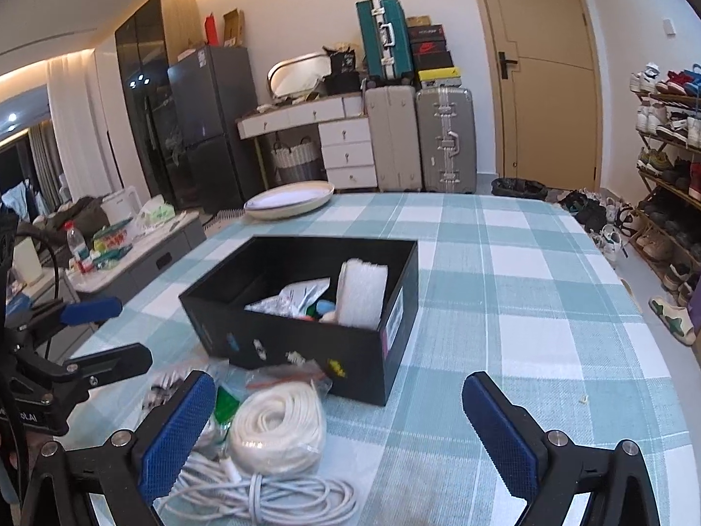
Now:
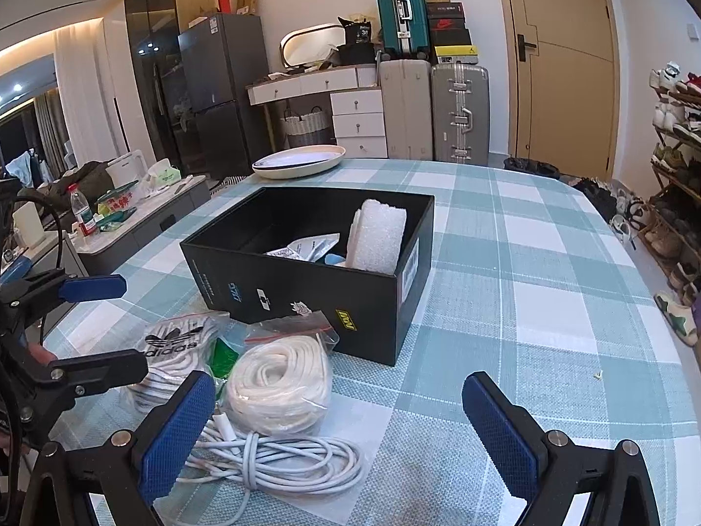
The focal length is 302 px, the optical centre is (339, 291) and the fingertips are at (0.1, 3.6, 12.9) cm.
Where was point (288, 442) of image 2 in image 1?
[289, 481]
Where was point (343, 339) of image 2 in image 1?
[336, 384]
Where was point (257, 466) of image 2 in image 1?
[261, 504]
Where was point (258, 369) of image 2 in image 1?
[258, 416]
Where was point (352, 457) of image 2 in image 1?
[347, 492]
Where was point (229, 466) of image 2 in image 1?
[236, 504]
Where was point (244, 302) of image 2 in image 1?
[242, 350]
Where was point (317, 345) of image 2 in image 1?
[312, 392]
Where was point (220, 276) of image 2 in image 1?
[218, 328]
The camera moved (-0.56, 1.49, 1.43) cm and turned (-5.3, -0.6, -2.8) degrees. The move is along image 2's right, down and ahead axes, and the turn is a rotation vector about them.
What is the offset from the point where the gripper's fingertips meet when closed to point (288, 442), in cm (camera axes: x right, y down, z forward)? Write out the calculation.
Match in image 1: (289, 481)
Lens distortion: too large to triangulate
Depth ≈ 15.0 cm
Right of the camera ≈ -2.8 cm
Down from the camera ≈ 8.4 cm
From the fingertips = (right, down, depth) - fingertips = (-2.8, 8.4, 15.0) - (0.1, 3.6, 12.9) = (-2.9, 4.8, 2.1) cm
Is that point where the fingertips would close? no
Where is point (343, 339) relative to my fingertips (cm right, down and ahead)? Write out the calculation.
Match in image 1: (336, 384)
Lens distortion: too large to triangulate
Depth ≈ 19.9 cm
Right of the camera = (x - centre x) × depth / focal length = (343 - 339) × 19.9 / 302 = 0.3 cm
Down from the camera = (y - centre y) × depth / focal length = (339 - 291) × 19.9 / 302 = 3.2 cm
From the fingertips = (right, down, depth) - fingertips = (0.3, 3.2, 19.9) - (0.1, 3.6, 12.9) = (0.2, -0.4, 7.0) cm
Is that point where the fingertips would close? no
